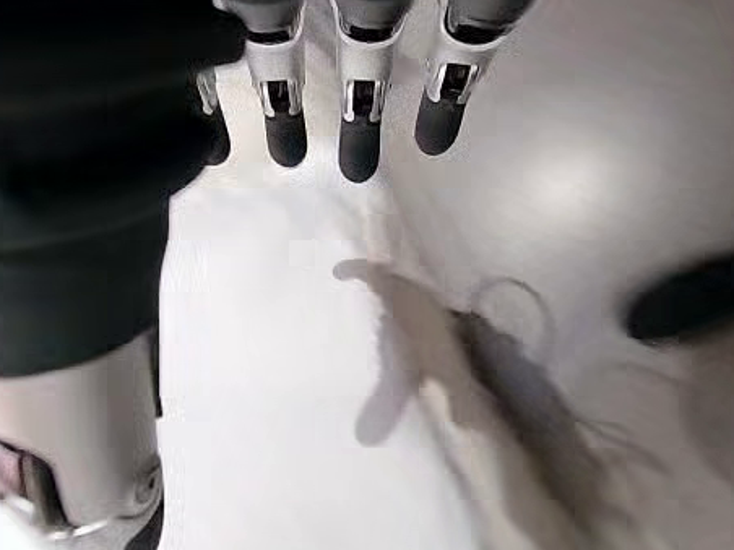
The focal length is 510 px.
What's the range from the camera to the spot at x=278, y=141? Say it as you would aloud.
Answer: seven inches
The spot at x=36, y=287 to the spot at x=69, y=437, how far? Say it as you would aloud.
Answer: one inch
Tell me the distance between the camera and the spot at x=70, y=218. Say it as you would aloud.
Answer: two inches
In the actual world, the spot at x=5, y=485 is how far from the spot at x=70, y=218? Say it as you would aloud.
Answer: two inches
Answer this for the image: the spot at x=289, y=250 closer to the camera than the spot at x=69, y=437?
Answer: no
